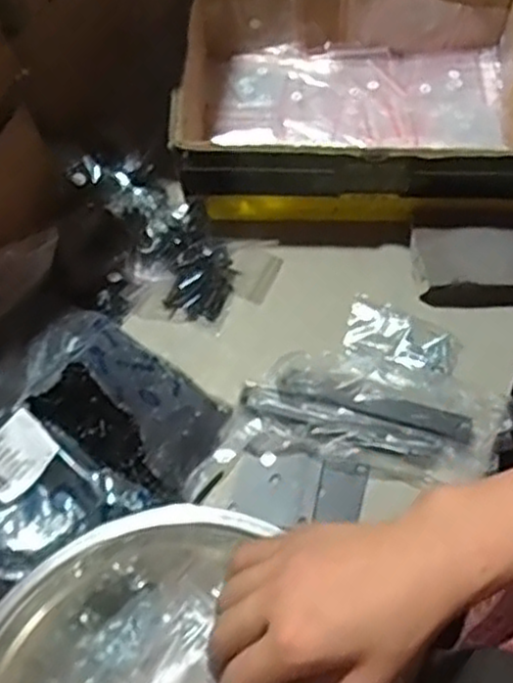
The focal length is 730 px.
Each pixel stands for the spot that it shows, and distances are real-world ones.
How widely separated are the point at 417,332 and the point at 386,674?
0.28 m

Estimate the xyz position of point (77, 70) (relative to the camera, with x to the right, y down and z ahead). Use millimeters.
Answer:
(-154, -235, 629)

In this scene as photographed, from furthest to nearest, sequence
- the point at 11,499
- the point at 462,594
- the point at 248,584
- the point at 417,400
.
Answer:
the point at 417,400 > the point at 11,499 > the point at 248,584 > the point at 462,594

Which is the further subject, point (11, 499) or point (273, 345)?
point (273, 345)

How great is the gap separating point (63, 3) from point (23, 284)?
0.825 feet

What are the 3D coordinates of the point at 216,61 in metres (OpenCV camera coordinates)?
(-0.039, -0.271, 0.693)

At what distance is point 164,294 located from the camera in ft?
1.95

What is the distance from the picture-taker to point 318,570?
37.5cm

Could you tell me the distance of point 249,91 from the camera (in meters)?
0.68

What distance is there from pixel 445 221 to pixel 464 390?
148mm

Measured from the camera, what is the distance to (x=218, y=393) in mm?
568

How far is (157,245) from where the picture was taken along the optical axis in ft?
1.95

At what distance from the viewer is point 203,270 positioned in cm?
58.9

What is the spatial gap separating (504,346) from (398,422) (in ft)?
0.39

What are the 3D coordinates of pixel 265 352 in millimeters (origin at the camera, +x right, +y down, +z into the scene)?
(8, 8, 583)

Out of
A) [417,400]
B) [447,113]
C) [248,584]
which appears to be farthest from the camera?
[447,113]

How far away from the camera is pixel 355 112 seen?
650mm

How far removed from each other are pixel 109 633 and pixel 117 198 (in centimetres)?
33.1

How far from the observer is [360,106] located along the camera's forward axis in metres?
0.65

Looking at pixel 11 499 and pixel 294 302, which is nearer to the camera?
pixel 11 499

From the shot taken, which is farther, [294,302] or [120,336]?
[294,302]

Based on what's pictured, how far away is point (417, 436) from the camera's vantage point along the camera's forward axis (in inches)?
20.47
